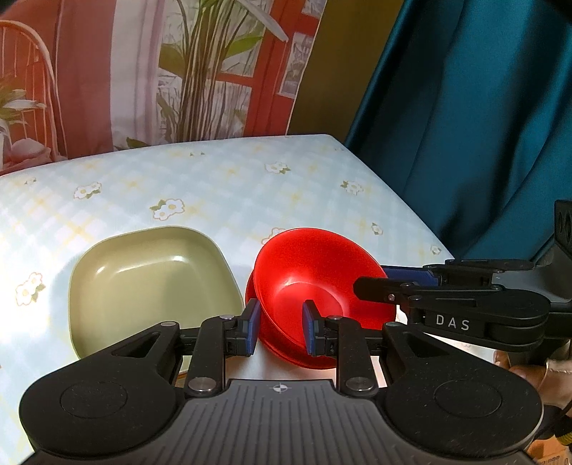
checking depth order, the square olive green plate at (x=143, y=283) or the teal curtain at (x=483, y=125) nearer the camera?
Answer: square olive green plate
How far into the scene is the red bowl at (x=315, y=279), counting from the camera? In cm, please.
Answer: 21.3
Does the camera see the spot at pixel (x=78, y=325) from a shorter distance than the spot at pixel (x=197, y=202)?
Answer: Yes.
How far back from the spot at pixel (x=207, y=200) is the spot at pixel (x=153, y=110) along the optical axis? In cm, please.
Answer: 8.0
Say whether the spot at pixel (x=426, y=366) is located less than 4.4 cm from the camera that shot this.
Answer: No.
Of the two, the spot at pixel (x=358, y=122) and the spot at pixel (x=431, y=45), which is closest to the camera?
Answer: spot at pixel (x=431, y=45)
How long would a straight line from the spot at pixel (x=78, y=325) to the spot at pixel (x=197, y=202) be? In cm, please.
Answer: 20.3
